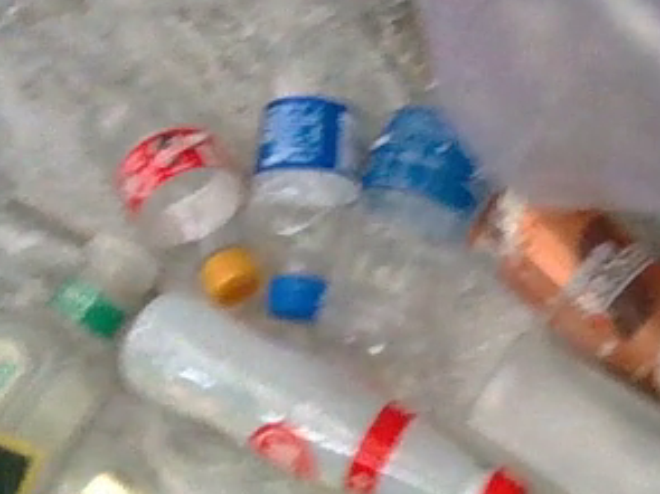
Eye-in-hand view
The camera is separated from point (647, 334) by 36.2 centimeters.
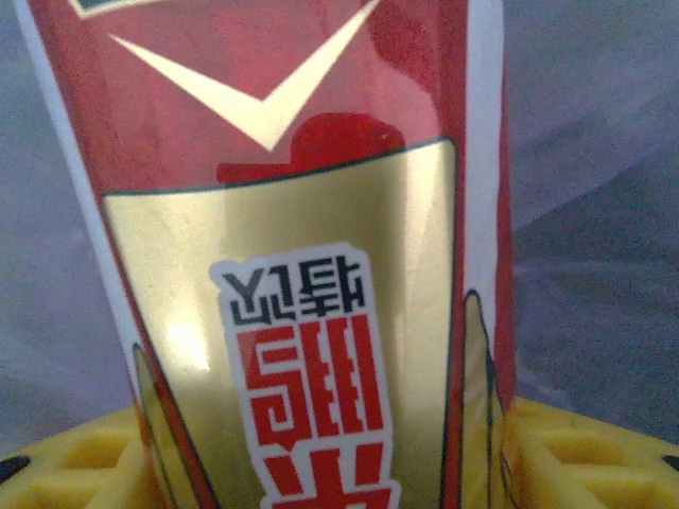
The camera is separated from point (491, 485) by 6.6 centimeters.
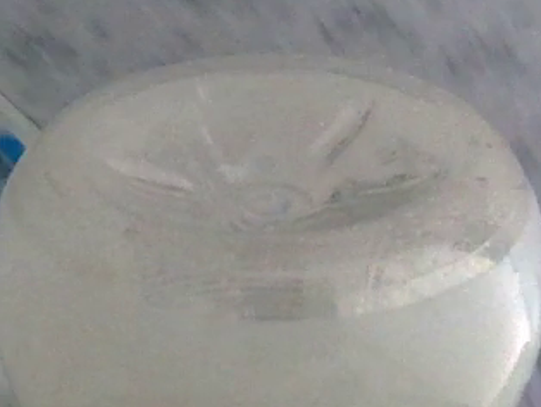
The camera is separated from point (176, 121) by 8.4 centimeters.
